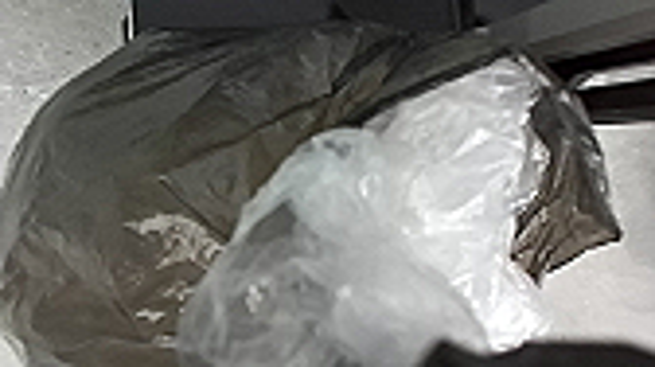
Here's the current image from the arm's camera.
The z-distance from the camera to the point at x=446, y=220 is 13.1 cm.
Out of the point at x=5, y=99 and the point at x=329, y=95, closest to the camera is the point at x=329, y=95.
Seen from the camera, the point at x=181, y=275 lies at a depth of 13.8 cm.
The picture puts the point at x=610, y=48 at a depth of 18.5 cm.
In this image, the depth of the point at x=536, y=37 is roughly 20.1 cm.
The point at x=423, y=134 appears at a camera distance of 13.3 cm.
